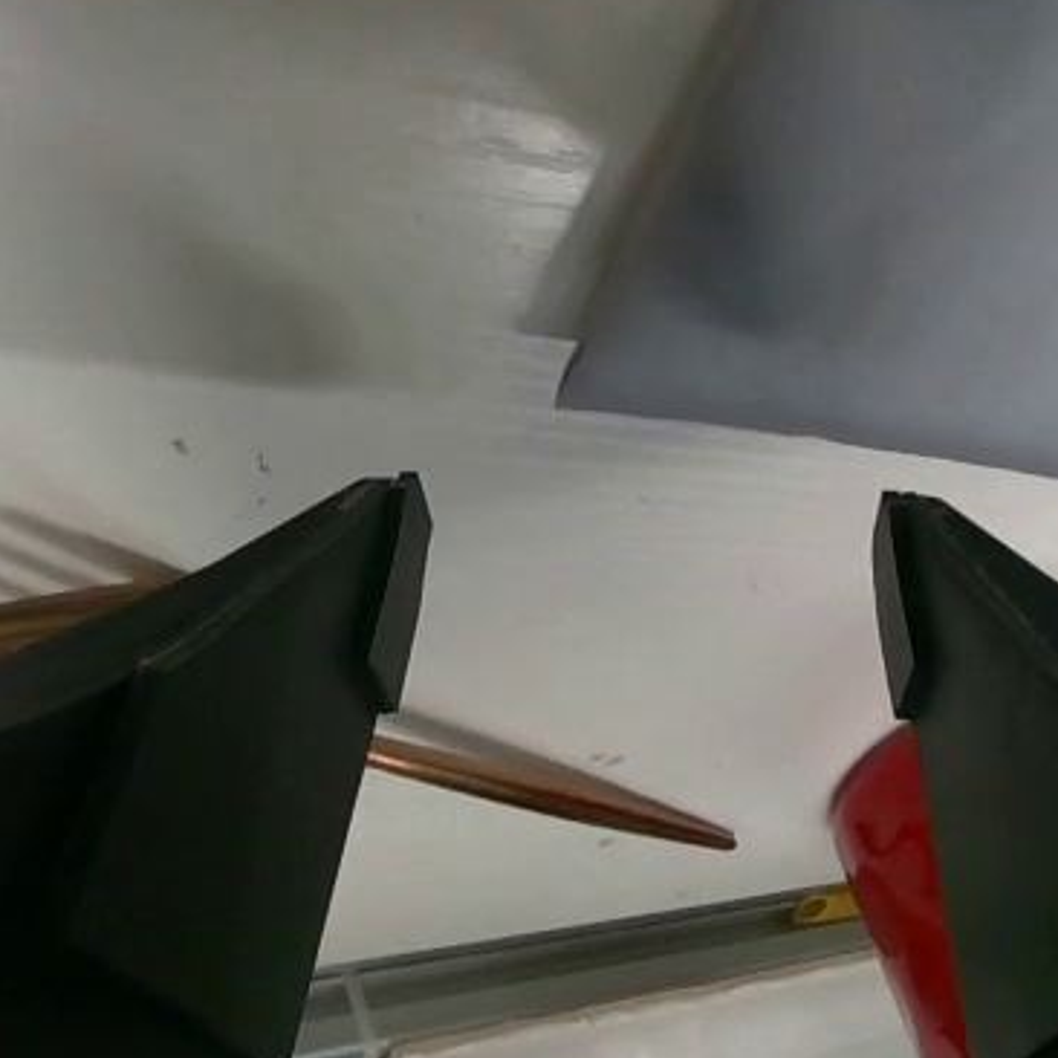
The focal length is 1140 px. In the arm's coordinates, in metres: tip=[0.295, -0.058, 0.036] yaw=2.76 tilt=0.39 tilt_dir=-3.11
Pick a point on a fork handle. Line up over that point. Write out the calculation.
Fork handle: pixel (544, 790)
Going straight down, the gripper lands at: (580, 376)
Gap right in the image: about -0.015 m
Gap up in the image: about -0.116 m
Image right, in the arm's axes = (cos(yaw), sin(yaw)) = (cos(2.76), sin(2.76)) = (-0.928, 0.372)
Image up, in the arm's axes = (-sin(yaw), cos(yaw)) = (-0.372, -0.928)
Move = gap right * image right + gap up * image up = -0.015 * (-0.928, 0.372) + (-0.116) * (-0.372, -0.928) = (0.057, 0.102) m
Target = tip + move = (0.295, -0.058) + (0.057, 0.102) = (0.352, 0.044) m
Distance to move = sqrt(0.057^2 + 0.102^2) = 0.117 m
Lined up already (within 0.02 m)? 0.117 >= 0.02, so no
